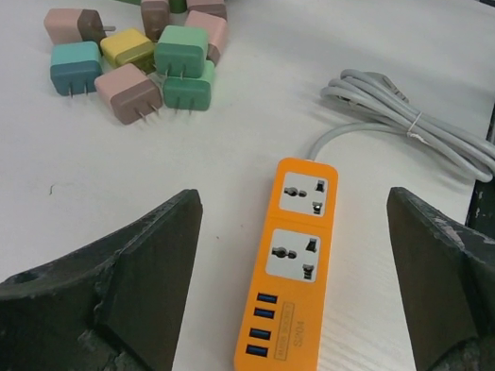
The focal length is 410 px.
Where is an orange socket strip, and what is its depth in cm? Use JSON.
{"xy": [282, 316], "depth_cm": 25.0}
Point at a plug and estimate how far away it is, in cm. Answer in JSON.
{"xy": [74, 57], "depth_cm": 37.3}
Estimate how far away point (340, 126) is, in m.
0.391
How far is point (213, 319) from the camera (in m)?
0.273
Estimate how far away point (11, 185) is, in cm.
31.5
